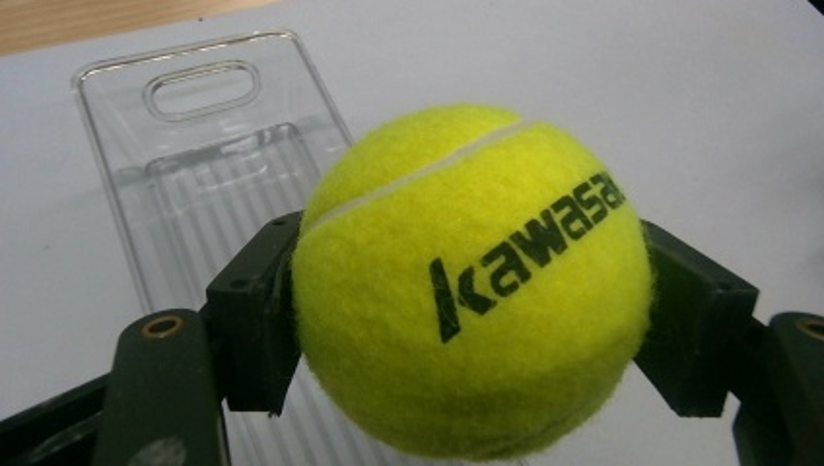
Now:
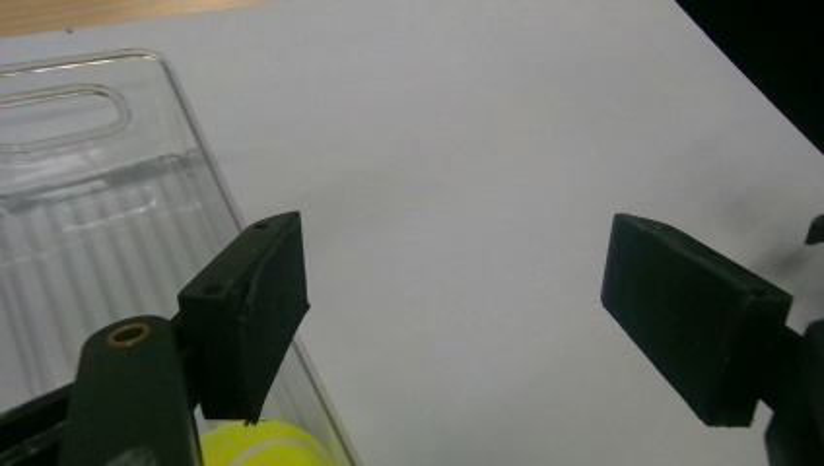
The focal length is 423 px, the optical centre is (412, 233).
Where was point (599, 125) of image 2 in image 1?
[678, 94]
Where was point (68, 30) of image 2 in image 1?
[200, 18]
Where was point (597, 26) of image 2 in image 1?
out of view
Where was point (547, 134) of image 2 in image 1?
[624, 104]
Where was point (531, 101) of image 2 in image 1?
[609, 72]
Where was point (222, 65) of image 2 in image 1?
[326, 43]
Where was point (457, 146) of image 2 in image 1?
[537, 115]
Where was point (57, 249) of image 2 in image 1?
[207, 200]
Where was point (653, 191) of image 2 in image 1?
[734, 160]
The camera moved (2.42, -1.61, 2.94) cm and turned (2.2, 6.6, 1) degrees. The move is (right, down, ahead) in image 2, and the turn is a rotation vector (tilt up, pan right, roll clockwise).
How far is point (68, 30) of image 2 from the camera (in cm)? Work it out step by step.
In image 1: (200, 18)
Lens distortion: small
Corrected for the turn = (200, 18) rotated by (-2.2, -6.6, -1) degrees = (136, 29)
Shift in x = 136 - 68 = 68 px
Pixels from centre = 136 - 412 = -276 px
Depth = (focal length × move right - pixels from centre × move ahead) / shift = (423 × 2.42 - (-276) × 2.94) / 68 = (1023.66 - (-811.44)) / 68 = 1835.1 / 68 = 27.0 cm
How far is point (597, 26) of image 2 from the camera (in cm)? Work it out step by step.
In image 1: out of view, so can't triangulate
Estimated depth ≈ 43.3 cm
